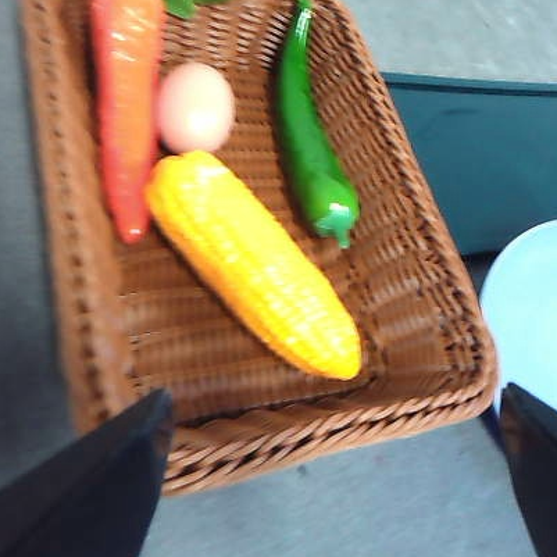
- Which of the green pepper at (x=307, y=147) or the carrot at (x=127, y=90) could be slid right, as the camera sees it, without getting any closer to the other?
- The green pepper
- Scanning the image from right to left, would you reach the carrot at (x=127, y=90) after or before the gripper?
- After
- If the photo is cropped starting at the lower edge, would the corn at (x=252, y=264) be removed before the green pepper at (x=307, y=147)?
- Yes
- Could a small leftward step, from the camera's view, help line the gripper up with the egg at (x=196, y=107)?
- Yes
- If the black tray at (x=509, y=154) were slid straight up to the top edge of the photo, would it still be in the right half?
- Yes
